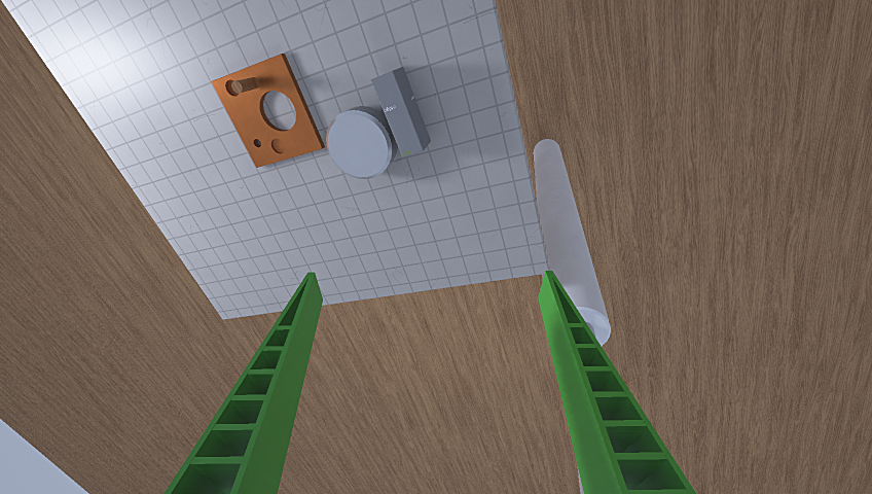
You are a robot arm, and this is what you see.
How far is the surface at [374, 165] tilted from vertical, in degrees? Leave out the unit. 89
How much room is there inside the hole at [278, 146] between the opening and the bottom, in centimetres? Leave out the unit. 0.4
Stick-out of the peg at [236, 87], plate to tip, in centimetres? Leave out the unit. 3.6
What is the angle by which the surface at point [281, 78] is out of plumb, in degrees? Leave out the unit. 90
